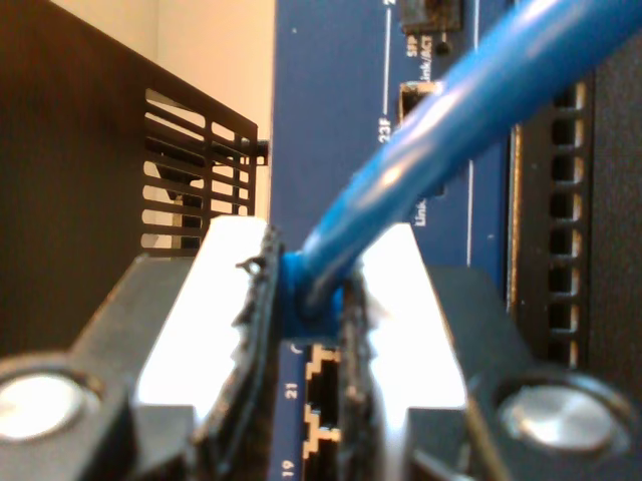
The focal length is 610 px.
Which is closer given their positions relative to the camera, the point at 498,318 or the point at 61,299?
the point at 498,318

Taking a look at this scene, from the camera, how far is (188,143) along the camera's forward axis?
0.44 metres

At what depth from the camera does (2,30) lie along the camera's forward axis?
25.8 centimetres

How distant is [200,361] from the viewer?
0.07m

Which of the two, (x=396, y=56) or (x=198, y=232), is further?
(x=198, y=232)

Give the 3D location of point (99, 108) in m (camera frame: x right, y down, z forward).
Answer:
(-0.122, -0.070, 0.329)

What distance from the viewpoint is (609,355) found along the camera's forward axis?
3.94 inches

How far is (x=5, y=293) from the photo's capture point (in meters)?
0.27

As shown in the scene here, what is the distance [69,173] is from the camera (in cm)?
30.8

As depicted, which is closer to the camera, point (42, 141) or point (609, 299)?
point (609, 299)

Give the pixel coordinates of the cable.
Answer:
(472, 101)

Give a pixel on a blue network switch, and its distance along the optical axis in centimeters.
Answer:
(331, 119), 12.3 centimeters

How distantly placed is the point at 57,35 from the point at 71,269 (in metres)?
0.11

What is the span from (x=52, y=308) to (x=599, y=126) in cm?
27.3

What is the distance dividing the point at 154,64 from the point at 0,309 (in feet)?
0.61

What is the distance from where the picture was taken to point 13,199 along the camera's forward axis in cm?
27.1

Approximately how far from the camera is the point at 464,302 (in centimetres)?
8.4

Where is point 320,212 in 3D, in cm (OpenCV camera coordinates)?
(-0.2, -0.5, 12.3)
